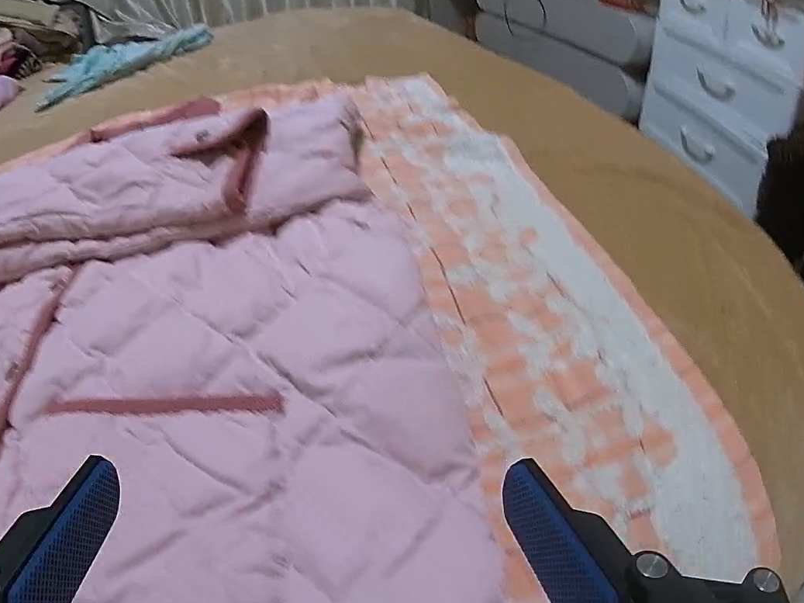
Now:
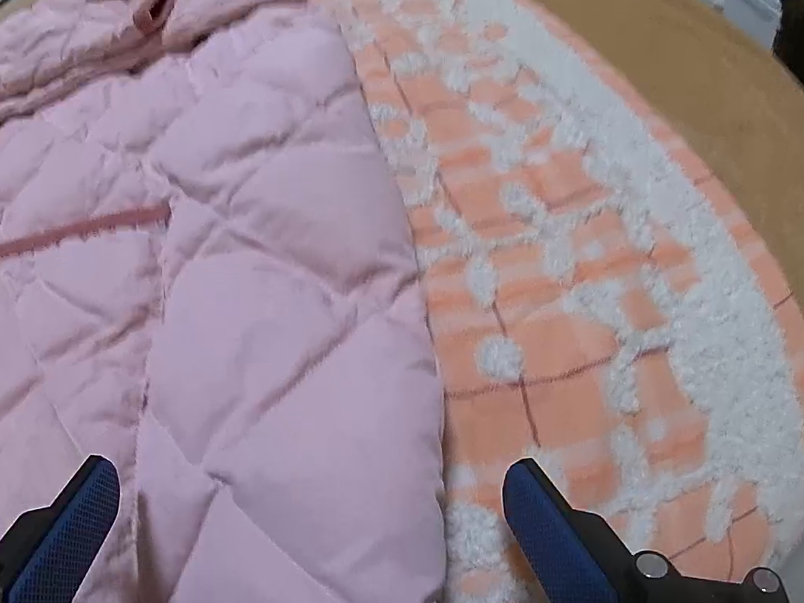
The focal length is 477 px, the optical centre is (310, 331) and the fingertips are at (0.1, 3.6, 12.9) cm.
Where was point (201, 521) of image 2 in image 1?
out of view
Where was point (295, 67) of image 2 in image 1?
[381, 283]
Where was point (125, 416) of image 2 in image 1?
[274, 570]
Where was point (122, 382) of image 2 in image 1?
[266, 543]
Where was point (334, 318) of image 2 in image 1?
[429, 504]
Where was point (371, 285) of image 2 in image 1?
[448, 477]
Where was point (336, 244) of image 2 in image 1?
[425, 447]
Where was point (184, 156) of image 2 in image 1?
[292, 354]
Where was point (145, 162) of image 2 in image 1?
[251, 349]
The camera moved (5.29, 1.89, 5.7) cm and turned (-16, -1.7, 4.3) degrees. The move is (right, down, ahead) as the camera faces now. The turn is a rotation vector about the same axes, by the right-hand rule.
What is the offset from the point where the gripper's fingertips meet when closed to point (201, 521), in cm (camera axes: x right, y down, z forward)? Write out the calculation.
Same point in image 1: out of view, so can't triangulate
Depth: about 11.0 cm
Right of the camera: about -2.7 cm
Down from the camera: about 4.8 cm
Offset = (right, down, depth) - fingertips = (-2.7, 4.8, 11.0) - (0.1, 3.6, 12.9) = (-2.8, 1.2, -1.9) cm
Is that point where the fingertips would close? maybe
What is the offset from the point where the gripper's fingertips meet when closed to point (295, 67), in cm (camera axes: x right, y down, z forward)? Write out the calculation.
Same point in image 1: (381, 283)
Lens distortion: large, but it mostly cancels out here
With the camera's turn undone = (381, 283) rotated by (16, 1.7, -4.3) degrees = (392, 134)
Parallax in x = 392 - 295 = 97 px
Pixels from centre = 392 - 310 = 82 px
Depth = (focal length * move right - pixels from centre * move ahead) / parallax = (477 * 5.29 - 82 * 5.7) / 97 = (2523.33 - 467.4) / 97 = 2055.93 / 97 = 21.2 cm
Right of the camera: about -0.8 cm
Down from the camera: about -13.2 cm
Offset = (right, down, depth) - fingertips = (-0.8, -13.2, 21.2) - (0.1, 3.6, 12.9) = (-0.9, -16.8, 8.3) cm
Is that point where the fingertips would close? no
